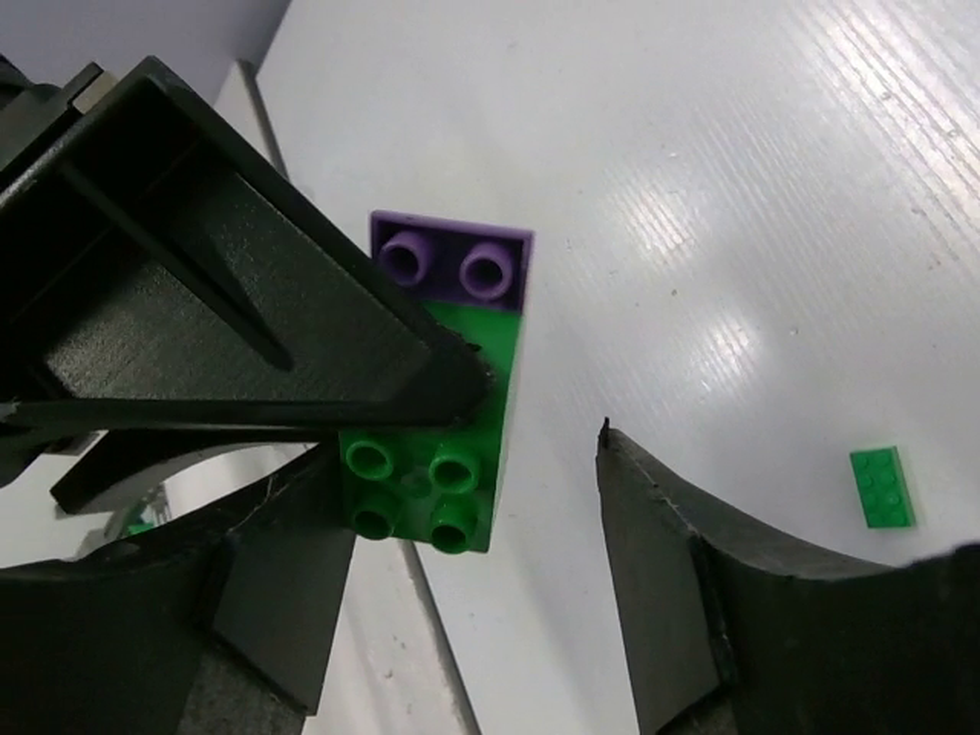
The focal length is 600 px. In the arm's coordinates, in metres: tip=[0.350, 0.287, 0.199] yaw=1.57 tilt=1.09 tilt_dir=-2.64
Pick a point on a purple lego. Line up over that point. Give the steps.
Purple lego: at (450, 261)
Where the gripper would land: (760, 408)
Offset right in the image ≈ 0.022 m, after correcting for the viewing angle (in raw pixels, the point is left of the landing spot)
Offset up in the image ≈ 0.037 m
Image right, in the arm's axes = (cos(yaw), sin(yaw)) = (cos(1.57), sin(1.57)) = (0.001, 1.000)
Image up, in the arm's axes = (-sin(yaw), cos(yaw)) = (-1.000, 0.001)
Move = offset right * image right + offset up * image up = 0.022 * (0.001, 1.000) + 0.037 * (-1.000, 0.001) = (-0.037, 0.022) m
Target = tip + move = (0.350, 0.287) + (-0.037, 0.022) = (0.313, 0.309) m
Distance to move = sqrt((-0.037)^2 + 0.022^2) = 0.043 m
Already lined up (within 0.02 m)? 0.043 >= 0.02, so no
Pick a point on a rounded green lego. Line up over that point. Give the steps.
Rounded green lego: at (369, 458)
Where the gripper would land: (760, 408)
Offset right in the image ≈ 0.007 m, after correcting for the viewing angle (in raw pixels, the point is left of the landing spot)
Offset up in the image ≈ 0.000 m
Image right, in the arm's axes = (cos(yaw), sin(yaw)) = (cos(1.57), sin(1.57)) = (0.001, 1.000)
Image up, in the arm's axes = (-sin(yaw), cos(yaw)) = (-1.000, 0.001)
Move = offset right * image right + offset up * image up = 0.007 * (0.001, 1.000) + 0.000 * (-1.000, 0.001) = (0.000, 0.007) m
Target = tip + move = (0.350, 0.287) + (0.000, 0.007) = (0.350, 0.294) m
Distance to move = sqrt(0.000^2 + 0.007^2) = 0.007 m
Already lined up (within 0.02 m)? 0.007 < 0.02, so yes
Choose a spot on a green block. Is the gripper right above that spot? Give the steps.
Green block: at (417, 486)
Where the gripper would land: (760, 408)
Offset right in the image ≈ 0.012 m, after correcting for the viewing angle (in raw pixels, the point is left of the landing spot)
Offset up in the image ≈ -0.006 m
Image right, in the arm's axes = (cos(yaw), sin(yaw)) = (cos(1.57), sin(1.57)) = (0.001, 1.000)
Image up, in the arm's axes = (-sin(yaw), cos(yaw)) = (-1.000, 0.001)
Move = offset right * image right + offset up * image up = 0.012 * (0.001, 1.000) + (-0.006) * (-1.000, 0.001) = (0.006, 0.012) m
Target = tip + move = (0.350, 0.287) + (0.006, 0.012) = (0.356, 0.299) m
Distance to move = sqrt(0.006^2 + 0.012^2) = 0.013 m
Lined up (within 0.02 m)? 0.013 < 0.02, so yes
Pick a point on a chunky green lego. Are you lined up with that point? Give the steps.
Chunky green lego: at (879, 478)
Where the gripper would land: (760, 408)
Offset right in the image ≈ 0.050 m
Offset up in the image ≈ -0.026 m
Image right, in the arm's axes = (cos(yaw), sin(yaw)) = (cos(1.57), sin(1.57)) = (0.001, 1.000)
Image up, in the arm's axes = (-sin(yaw), cos(yaw)) = (-1.000, 0.001)
Move = offset right * image right + offset up * image up = 0.050 * (0.001, 1.000) + (-0.026) * (-1.000, 0.001) = (0.026, 0.050) m
Target = tip + move = (0.350, 0.287) + (0.026, 0.050) = (0.376, 0.337) m
Distance to move = sqrt(0.026^2 + 0.050^2) = 0.056 m
Lined up (within 0.02 m)? 0.056 >= 0.02, so no
